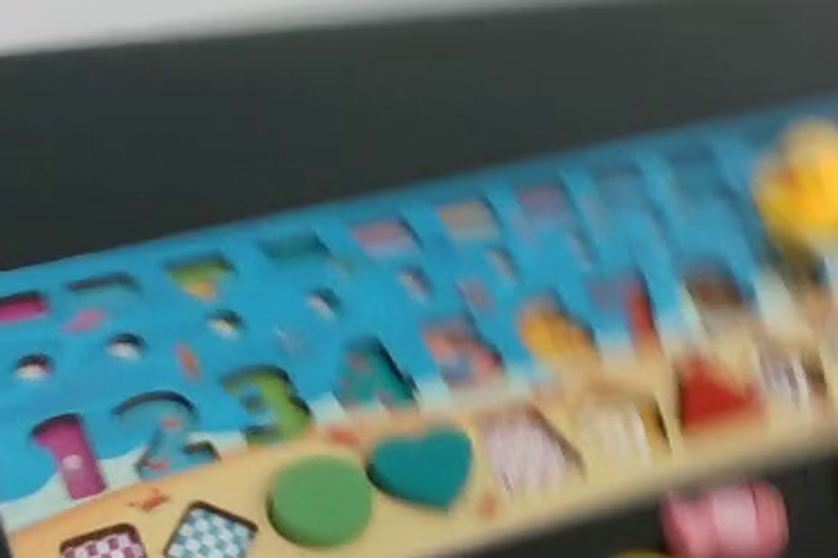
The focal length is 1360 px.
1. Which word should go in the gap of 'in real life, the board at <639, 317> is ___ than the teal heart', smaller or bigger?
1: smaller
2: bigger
2
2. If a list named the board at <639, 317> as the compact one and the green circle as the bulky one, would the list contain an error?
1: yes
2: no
1
